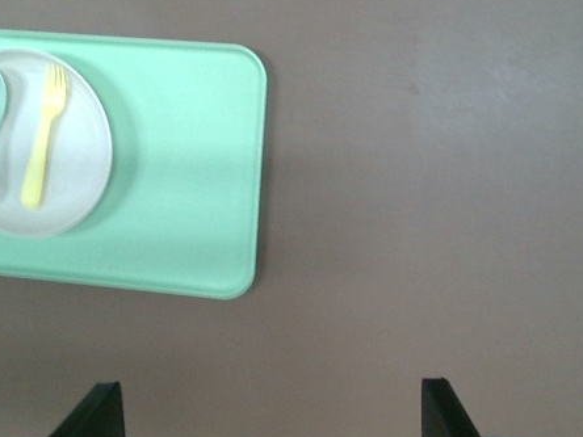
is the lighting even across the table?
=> no, there's a soft brighter patch toward the upper right and it's dimmer elsewhere.
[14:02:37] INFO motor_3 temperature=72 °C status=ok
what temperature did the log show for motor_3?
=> 72 °C
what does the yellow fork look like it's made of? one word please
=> plastic
From the camera's point of view, is the tray at pixel 187,173 more than 70cm away? (yes/no)
=> No.
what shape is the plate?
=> the plate is round, though its left side is cut off by the photo's edge.
